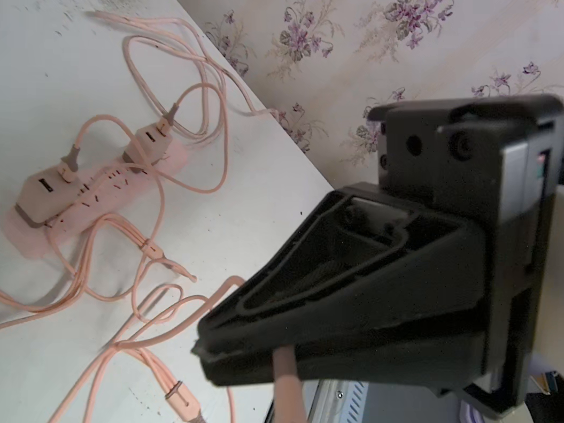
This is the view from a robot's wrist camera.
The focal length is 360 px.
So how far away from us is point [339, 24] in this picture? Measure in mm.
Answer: 708 mm
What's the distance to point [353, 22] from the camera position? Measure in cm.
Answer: 70.1 cm
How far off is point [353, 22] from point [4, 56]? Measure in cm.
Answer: 55.6 cm
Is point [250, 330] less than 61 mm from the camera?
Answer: No
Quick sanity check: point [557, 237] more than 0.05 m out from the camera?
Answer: Yes
